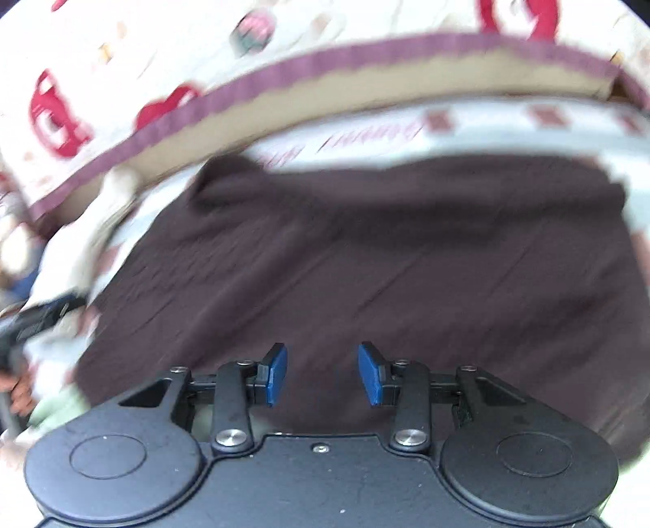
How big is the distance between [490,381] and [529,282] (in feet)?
0.60

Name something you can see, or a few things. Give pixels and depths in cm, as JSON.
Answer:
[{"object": "sweater", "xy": [365, 260], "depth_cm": 26.4}]

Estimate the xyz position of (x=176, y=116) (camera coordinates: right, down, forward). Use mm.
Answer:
(-261, -303, 457)

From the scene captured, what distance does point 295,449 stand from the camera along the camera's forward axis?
0.180ft

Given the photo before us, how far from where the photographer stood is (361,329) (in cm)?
23.8

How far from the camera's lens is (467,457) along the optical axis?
4.7 cm

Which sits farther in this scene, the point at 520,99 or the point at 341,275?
the point at 520,99

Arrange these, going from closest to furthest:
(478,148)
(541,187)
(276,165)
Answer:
1. (541,187)
2. (478,148)
3. (276,165)

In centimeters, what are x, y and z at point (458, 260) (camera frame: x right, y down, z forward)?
(11.9, -1.7, 23.9)

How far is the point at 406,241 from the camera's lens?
0.853 ft

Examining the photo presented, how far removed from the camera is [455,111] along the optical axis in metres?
0.38

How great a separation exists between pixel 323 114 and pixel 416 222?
0.32 metres

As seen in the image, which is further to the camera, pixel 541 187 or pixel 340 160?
pixel 340 160

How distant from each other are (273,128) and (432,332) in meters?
0.44

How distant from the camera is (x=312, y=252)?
0.28 meters

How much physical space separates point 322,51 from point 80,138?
0.55 metres

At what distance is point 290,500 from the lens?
41mm

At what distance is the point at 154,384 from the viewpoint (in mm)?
79
